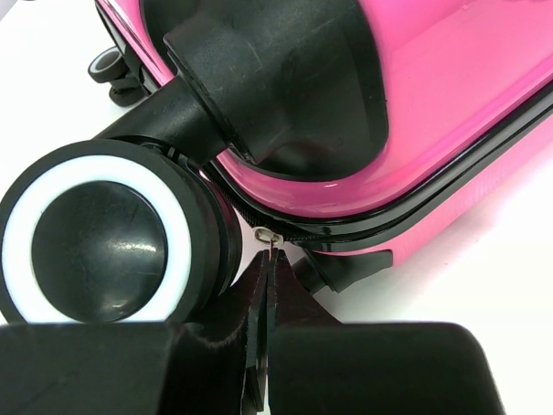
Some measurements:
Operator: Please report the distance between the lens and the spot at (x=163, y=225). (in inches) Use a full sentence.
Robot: From the look of it, the spot at (x=163, y=225) is 3.5 inches from the camera.
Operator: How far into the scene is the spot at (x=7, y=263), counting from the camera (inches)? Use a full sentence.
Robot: The spot at (x=7, y=263) appears at a camera distance of 3.6 inches.
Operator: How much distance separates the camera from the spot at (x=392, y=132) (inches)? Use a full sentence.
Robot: Relative to the camera, the spot at (x=392, y=132) sits at a depth of 5.1 inches.
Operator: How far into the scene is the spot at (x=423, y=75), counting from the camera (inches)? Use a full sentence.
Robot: From the lens, the spot at (x=423, y=75) is about 4.7 inches away.
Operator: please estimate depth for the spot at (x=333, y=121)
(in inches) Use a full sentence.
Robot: Looking through the camera, the spot at (x=333, y=121) is about 4.5 inches away.
